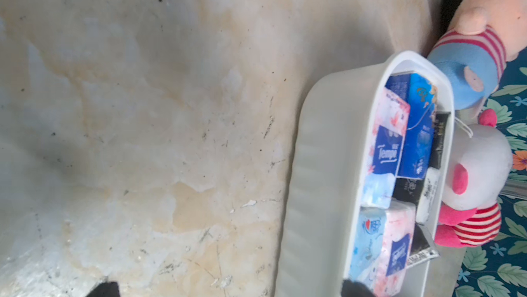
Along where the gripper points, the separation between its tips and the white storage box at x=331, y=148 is 8.7 centimeters.
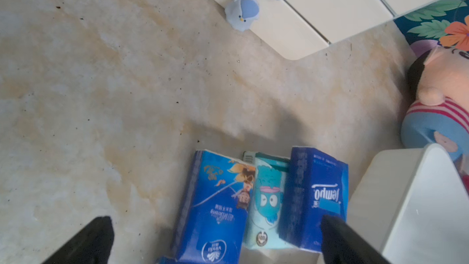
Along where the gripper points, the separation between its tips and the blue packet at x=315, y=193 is 6.5 centimeters.
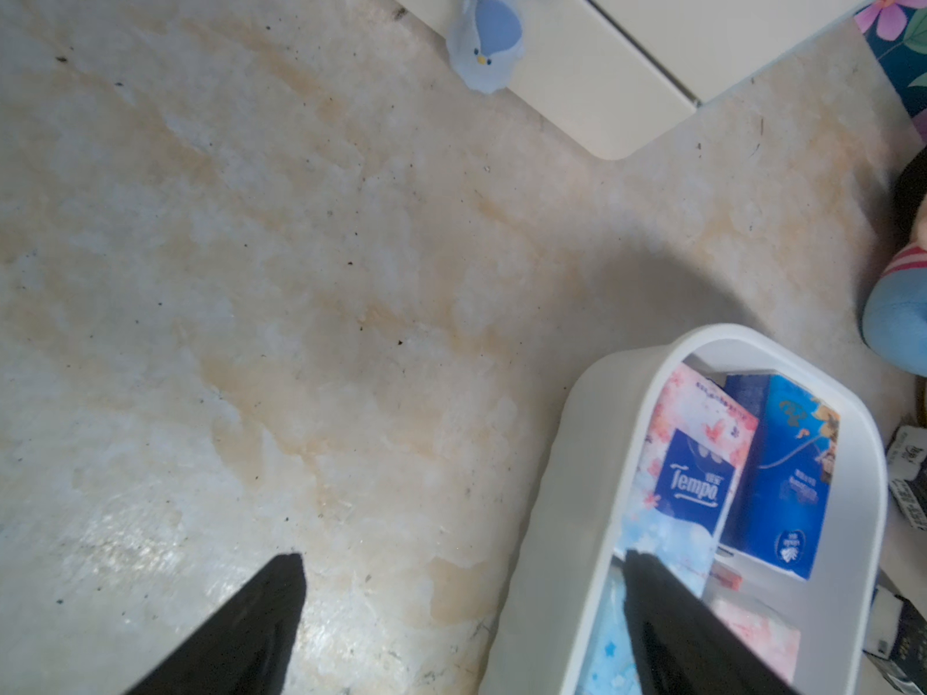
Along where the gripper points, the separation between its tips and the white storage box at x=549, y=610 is 2.8 centimeters.
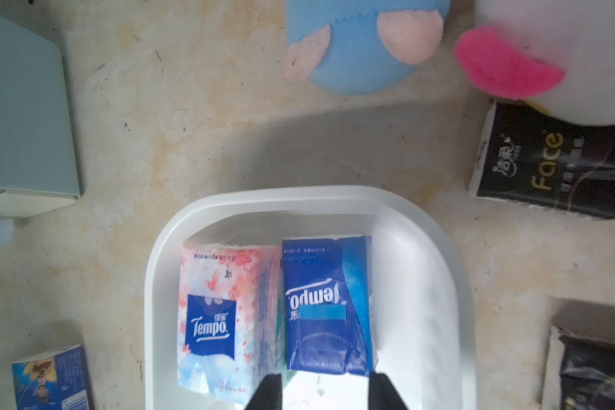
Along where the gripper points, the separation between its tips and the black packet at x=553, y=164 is 7.6 centimeters.
